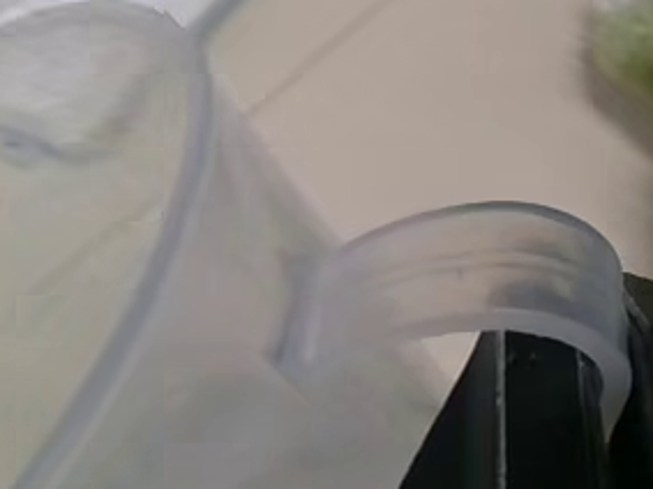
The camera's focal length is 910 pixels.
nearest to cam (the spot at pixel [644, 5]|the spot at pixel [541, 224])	the spot at pixel [541, 224]
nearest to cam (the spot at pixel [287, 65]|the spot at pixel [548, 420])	the spot at pixel [548, 420]
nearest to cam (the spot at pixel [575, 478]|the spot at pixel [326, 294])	the spot at pixel [575, 478]
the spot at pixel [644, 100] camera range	213 mm
